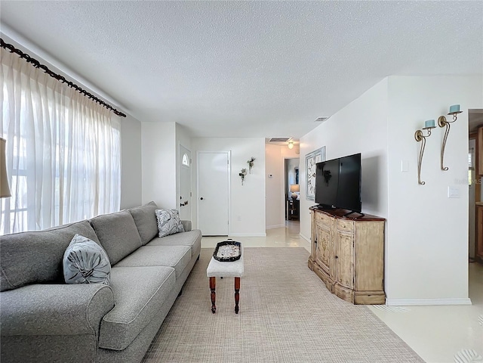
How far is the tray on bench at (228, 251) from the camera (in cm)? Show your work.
Opposite edges: (213, 253), (241, 252)
True span ≈ 32.2 cm
Span in pixels = √((241 - 213)² + (253 - 252)²) = 28 px
Focal length ≈ 220 px
Distance = focal length · true span / span in pixels = 220 · 32.2 / 28 = 253.0 cm
